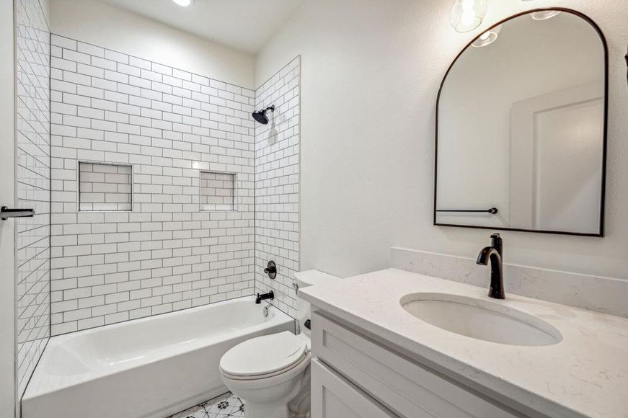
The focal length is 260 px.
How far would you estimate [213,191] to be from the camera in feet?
8.36

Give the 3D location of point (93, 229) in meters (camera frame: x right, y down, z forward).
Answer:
(-1.68, 0.16, 1.99)

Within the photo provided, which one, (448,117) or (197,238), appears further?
(197,238)

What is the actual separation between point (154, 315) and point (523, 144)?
2.73m

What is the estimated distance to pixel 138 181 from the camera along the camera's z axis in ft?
7.05

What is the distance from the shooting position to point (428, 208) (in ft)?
4.12

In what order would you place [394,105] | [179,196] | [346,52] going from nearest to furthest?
[394,105] < [346,52] < [179,196]

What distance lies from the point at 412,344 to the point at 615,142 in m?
0.86

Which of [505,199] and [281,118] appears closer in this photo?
[505,199]

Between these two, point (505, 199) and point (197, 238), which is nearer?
point (505, 199)

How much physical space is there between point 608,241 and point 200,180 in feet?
8.56

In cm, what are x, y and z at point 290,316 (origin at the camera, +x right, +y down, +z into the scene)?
(-20, 89, 217)

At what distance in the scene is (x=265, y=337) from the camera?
167 cm

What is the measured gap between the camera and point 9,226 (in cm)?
106

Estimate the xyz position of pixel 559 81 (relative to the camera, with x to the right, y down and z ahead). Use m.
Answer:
(0.83, -0.43, 0.88)

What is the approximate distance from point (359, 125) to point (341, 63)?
486 millimetres

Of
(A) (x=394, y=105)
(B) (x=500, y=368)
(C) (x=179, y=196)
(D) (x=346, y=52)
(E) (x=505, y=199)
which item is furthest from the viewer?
(C) (x=179, y=196)

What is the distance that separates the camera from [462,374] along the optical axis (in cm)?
54

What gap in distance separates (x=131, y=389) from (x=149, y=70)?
234 centimetres

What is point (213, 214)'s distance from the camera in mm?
2500

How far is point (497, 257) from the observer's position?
0.91m

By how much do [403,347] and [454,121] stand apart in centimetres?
98

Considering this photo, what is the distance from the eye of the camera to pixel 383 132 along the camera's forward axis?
4.78ft
